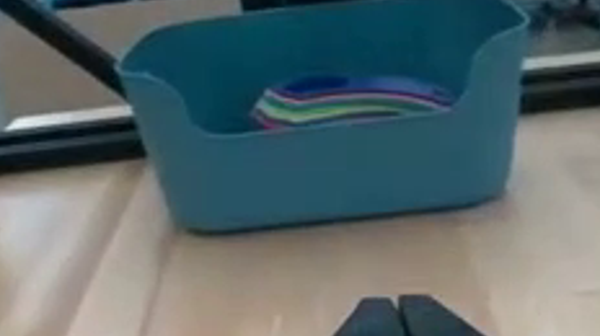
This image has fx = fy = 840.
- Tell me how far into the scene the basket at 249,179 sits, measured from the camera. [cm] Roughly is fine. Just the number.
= 53
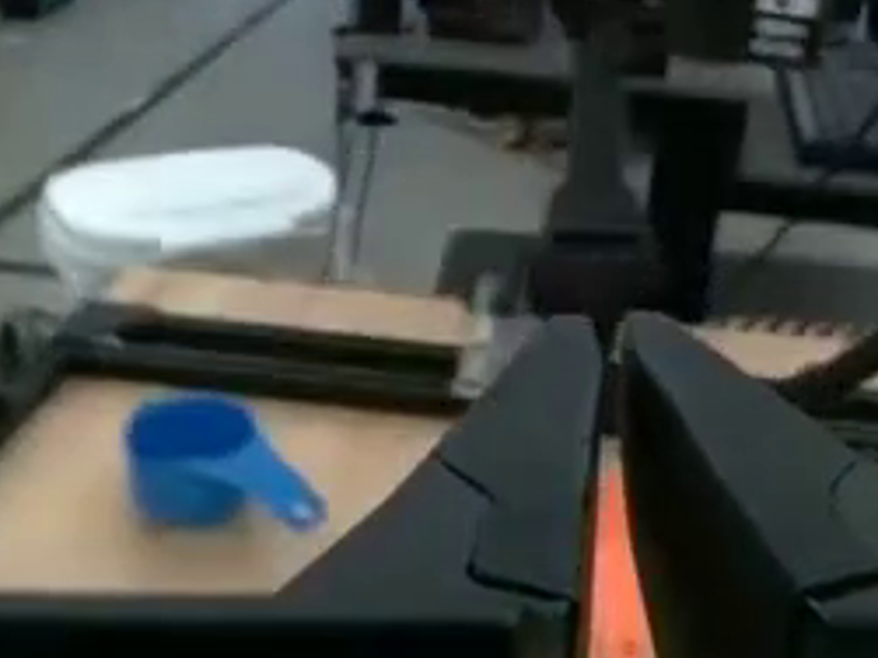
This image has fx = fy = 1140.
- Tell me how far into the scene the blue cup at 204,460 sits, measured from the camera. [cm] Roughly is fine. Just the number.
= 65
